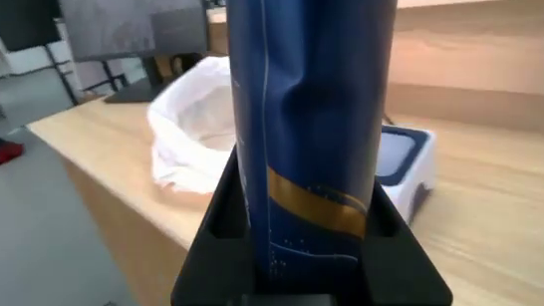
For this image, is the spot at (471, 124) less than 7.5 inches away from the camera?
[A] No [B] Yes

A

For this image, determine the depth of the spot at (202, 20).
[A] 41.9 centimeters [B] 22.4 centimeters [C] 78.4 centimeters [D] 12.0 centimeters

C

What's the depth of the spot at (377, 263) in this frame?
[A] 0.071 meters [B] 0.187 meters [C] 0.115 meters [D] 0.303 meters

A

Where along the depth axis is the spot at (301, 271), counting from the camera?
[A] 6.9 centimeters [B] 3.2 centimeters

A

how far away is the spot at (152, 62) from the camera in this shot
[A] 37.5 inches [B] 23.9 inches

A

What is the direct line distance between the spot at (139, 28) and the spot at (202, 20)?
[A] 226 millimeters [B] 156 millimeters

A

